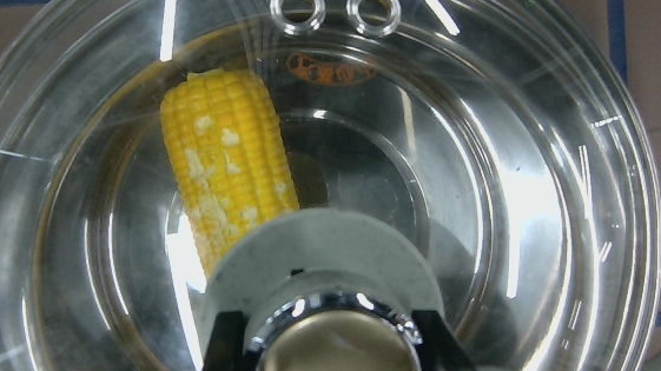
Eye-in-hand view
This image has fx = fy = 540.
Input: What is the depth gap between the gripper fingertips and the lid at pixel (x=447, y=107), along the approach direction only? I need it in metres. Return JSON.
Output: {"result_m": 0.100}
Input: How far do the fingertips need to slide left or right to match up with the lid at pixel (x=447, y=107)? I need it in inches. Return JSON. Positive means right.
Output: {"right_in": 2.5}
